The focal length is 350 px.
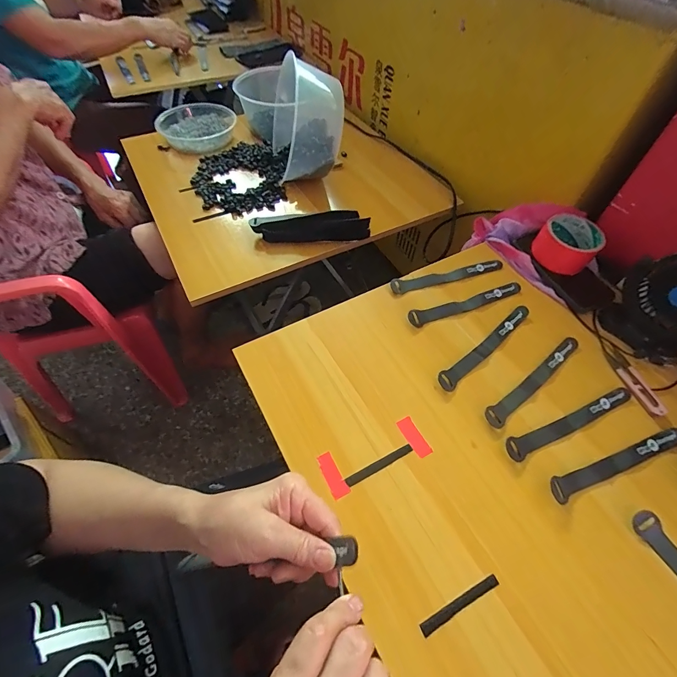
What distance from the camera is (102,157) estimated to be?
142.2cm

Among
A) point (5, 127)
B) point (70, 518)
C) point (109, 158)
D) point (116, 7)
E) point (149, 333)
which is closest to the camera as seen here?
point (70, 518)

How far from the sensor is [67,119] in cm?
69.4

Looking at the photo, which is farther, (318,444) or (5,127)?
(5,127)

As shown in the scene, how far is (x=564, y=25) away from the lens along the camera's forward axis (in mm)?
536

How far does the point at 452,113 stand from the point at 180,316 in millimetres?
758

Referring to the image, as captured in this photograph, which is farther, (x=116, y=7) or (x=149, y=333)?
(x=116, y=7)

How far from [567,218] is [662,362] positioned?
9.92 inches

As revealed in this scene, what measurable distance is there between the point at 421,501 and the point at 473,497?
0.181ft

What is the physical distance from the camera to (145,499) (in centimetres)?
30.8

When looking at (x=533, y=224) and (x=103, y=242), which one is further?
(x=103, y=242)

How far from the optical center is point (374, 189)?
845 millimetres

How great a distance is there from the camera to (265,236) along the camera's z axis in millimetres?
675

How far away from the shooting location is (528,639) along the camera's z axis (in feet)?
1.03

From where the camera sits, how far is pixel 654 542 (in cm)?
35.7

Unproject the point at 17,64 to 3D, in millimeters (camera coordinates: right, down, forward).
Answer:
(-952, -814, 1040)

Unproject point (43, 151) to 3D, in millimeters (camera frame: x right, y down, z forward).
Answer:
(-616, -392, 734)

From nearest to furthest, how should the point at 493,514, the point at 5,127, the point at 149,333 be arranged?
the point at 493,514
the point at 5,127
the point at 149,333

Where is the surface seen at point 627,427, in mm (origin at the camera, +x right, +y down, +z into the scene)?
(349, 107, 428)

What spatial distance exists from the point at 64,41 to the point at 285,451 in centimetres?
113.5

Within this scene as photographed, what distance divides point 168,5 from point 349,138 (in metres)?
1.26

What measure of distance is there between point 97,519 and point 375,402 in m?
0.30

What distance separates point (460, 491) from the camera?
15.10 inches
